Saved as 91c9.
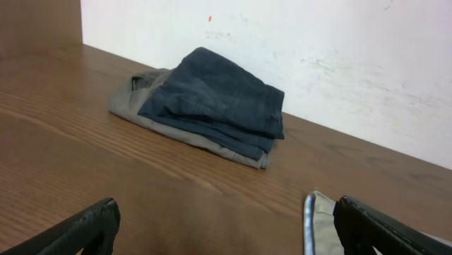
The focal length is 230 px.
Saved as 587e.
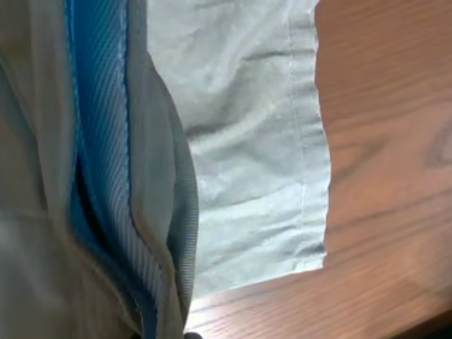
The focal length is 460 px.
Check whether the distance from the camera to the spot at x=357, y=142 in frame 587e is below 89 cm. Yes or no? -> yes
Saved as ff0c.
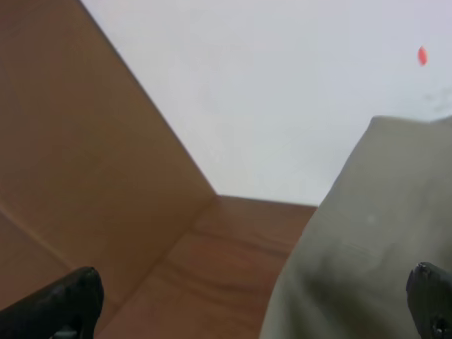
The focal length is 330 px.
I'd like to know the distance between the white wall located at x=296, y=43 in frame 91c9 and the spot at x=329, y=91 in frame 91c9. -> 14 cm
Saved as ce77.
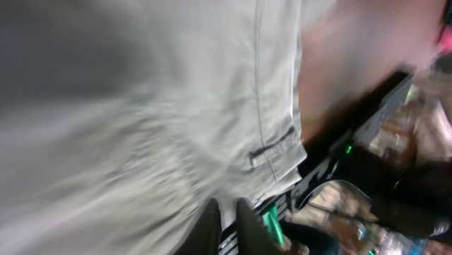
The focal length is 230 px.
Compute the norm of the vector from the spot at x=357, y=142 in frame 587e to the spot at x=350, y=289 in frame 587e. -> 13 cm
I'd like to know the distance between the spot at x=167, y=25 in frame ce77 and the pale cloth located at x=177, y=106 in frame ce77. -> 5 cm
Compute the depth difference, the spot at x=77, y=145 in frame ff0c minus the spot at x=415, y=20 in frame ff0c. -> 21 cm
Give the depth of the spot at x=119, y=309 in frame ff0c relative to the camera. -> 44 cm
